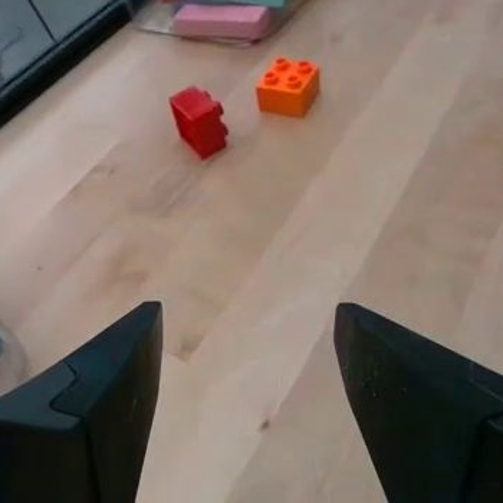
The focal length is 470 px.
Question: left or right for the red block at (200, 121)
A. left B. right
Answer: A

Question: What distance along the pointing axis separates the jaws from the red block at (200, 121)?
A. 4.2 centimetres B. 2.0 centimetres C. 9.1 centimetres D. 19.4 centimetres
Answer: D

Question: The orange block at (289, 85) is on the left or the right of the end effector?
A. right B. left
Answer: A

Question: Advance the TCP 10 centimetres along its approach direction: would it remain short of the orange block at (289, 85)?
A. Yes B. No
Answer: A

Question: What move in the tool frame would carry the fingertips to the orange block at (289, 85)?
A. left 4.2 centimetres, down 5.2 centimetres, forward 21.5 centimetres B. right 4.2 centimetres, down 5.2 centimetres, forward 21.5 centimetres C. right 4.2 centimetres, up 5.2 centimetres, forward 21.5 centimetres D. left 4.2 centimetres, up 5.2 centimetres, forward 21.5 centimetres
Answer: C

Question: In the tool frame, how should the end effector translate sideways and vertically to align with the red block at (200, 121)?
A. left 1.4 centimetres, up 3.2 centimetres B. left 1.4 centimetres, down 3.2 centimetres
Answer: A

